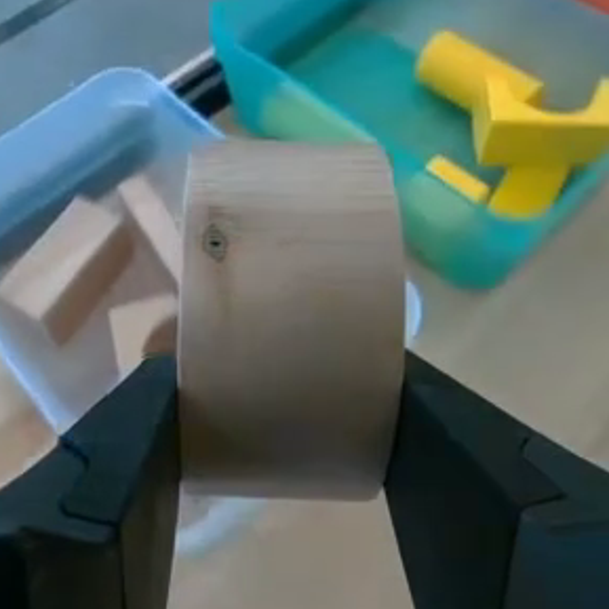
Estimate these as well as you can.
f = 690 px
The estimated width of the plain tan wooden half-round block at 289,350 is 29 millimetres.
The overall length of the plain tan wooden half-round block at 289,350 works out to 53 millimetres.
